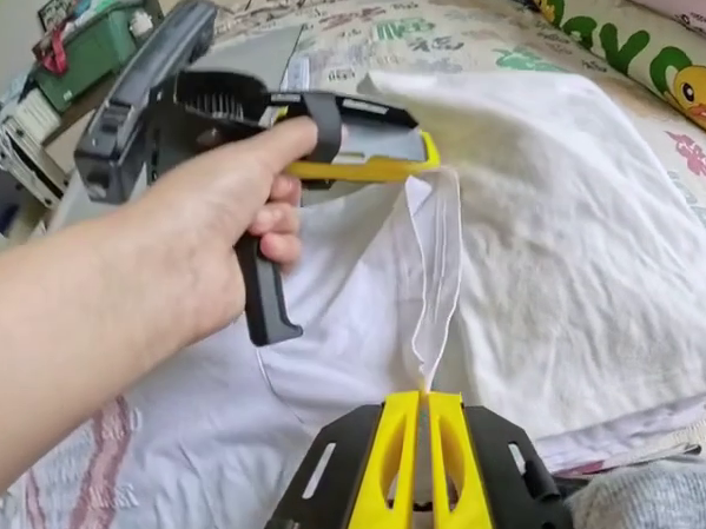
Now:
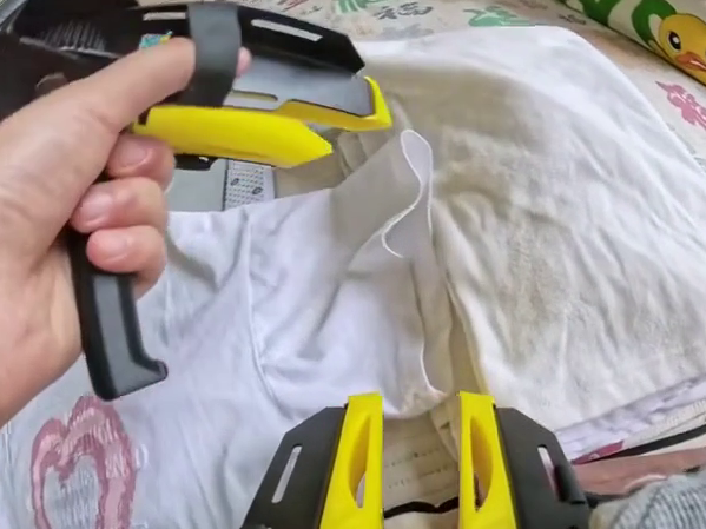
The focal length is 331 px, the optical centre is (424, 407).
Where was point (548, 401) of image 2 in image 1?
[533, 412]
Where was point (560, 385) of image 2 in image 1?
[545, 399]
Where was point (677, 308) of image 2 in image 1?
[657, 337]
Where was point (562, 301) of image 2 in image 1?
[553, 323]
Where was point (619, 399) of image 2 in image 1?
[599, 416]
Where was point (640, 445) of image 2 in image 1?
[618, 467]
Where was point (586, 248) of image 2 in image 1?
[578, 278]
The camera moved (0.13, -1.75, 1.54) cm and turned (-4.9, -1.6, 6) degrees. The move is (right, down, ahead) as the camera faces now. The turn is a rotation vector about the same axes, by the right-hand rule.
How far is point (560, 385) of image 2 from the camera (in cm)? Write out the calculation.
Match in image 1: (545, 399)
Lens distortion: too large to triangulate
Estimated depth ≈ 17.0 cm
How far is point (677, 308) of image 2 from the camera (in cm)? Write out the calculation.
Match in image 1: (657, 337)
Lens distortion: too large to triangulate
Estimated depth ≈ 15.4 cm
